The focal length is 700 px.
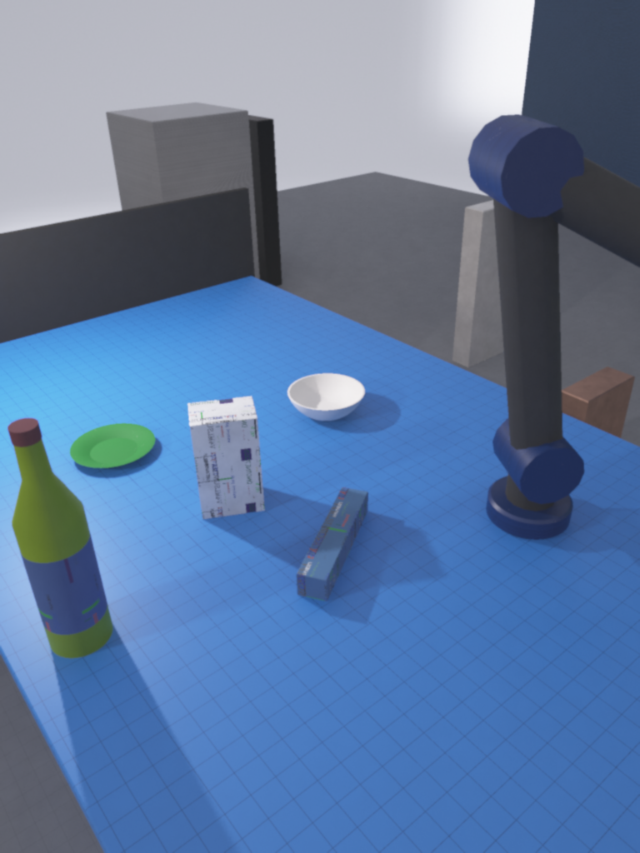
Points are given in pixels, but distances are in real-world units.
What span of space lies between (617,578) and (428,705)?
0.335m

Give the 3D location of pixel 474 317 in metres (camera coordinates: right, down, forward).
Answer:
(0.673, -0.473, 3.058)

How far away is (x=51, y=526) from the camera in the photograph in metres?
0.741

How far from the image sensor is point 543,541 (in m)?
0.997

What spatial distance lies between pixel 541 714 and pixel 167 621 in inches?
17.82

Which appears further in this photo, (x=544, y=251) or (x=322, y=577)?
(x=322, y=577)

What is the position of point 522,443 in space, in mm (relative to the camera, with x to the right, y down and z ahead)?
(275, 23, 951)

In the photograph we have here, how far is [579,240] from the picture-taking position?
4.808m

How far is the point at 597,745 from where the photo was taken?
723 mm

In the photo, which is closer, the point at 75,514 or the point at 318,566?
the point at 75,514

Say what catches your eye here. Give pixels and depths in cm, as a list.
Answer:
- plate [112,445]: 123.3 cm

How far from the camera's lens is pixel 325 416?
1257mm

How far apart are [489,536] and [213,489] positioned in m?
0.406

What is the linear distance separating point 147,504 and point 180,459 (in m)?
0.128

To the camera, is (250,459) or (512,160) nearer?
(512,160)

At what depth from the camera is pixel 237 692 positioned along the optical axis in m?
0.789

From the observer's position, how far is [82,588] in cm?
79.4

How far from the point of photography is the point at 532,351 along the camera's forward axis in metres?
0.866
